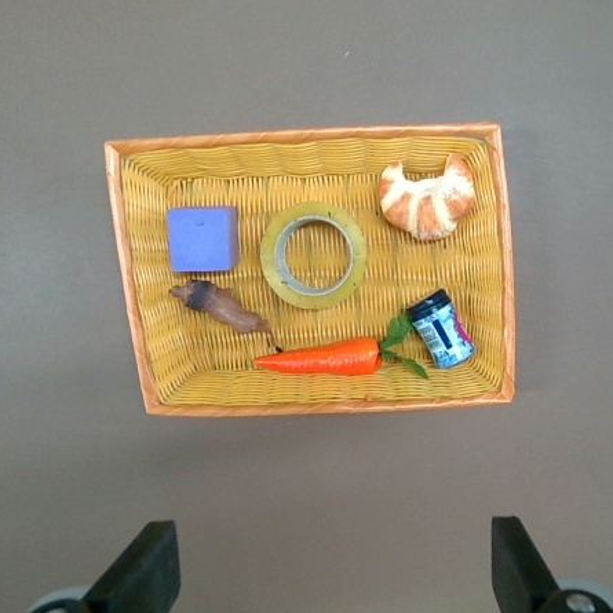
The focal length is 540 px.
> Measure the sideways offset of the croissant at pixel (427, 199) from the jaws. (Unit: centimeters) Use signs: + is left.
-7.1
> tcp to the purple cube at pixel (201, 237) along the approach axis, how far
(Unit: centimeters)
39.0
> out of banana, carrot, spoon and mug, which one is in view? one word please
carrot
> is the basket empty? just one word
no
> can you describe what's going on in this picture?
a shallow yellow woven basket sits on a plain grey surface with a handful of items spread out inside it. there's a blue block, a roll of tape, a croissant, a carrot with green leaves, a small jar with a black lid and a little brown toy animal. two dark gripper fingers poke in at the bottom edge.
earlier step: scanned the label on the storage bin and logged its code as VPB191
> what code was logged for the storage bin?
VPB191
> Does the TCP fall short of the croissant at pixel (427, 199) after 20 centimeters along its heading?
Yep
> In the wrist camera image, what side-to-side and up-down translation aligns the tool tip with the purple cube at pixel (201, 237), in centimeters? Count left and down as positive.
15.7, -11.2
